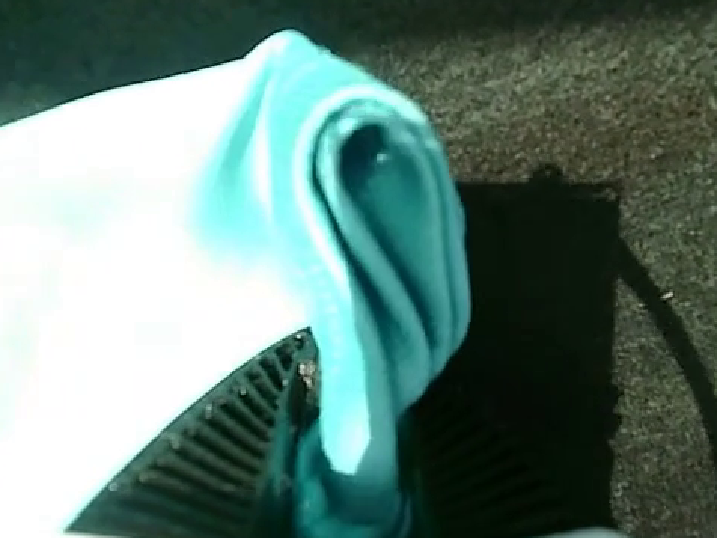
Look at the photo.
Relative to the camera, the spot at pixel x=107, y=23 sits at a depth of 10.6 centimeters.
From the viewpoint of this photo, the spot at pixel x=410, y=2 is 9.9 centimeters away.
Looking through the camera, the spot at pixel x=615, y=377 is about 12.0 centimeters away.
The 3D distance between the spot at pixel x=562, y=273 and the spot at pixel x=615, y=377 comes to 2.2 centimeters.
